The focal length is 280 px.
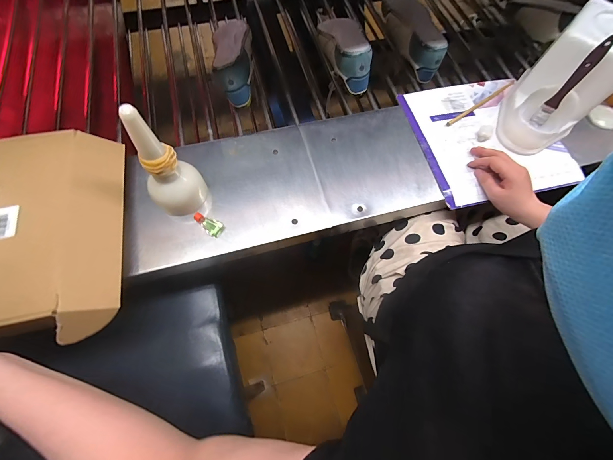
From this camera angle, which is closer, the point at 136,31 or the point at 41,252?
the point at 41,252

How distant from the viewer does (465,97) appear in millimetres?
622

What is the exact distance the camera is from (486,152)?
0.53 meters

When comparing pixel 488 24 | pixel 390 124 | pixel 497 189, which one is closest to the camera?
pixel 497 189

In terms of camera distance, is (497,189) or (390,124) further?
(390,124)

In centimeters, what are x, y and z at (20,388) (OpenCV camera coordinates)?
(-28.8, 16.0, 27.8)

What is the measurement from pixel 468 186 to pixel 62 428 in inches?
26.31

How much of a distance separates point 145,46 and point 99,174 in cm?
91.9

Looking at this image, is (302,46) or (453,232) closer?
(453,232)

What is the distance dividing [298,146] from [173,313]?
417 millimetres

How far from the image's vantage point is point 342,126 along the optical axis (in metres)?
0.57

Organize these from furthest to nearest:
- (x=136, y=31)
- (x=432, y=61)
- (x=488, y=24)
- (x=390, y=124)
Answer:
(x=136, y=31) → (x=488, y=24) → (x=432, y=61) → (x=390, y=124)

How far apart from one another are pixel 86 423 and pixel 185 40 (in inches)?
52.58

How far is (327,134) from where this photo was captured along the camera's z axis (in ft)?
1.86

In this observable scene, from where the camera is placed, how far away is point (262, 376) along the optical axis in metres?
1.02

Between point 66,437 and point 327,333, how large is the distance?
91.3cm

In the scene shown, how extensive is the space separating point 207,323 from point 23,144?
426mm

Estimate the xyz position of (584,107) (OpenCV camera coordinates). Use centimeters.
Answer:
(51.1, -22.6, 50.8)

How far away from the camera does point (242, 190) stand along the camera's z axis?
509 millimetres

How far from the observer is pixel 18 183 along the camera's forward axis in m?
0.42

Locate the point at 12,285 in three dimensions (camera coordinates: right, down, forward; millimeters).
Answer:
(-381, 72, 358)

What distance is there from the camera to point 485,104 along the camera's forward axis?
619mm

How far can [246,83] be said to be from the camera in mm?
584
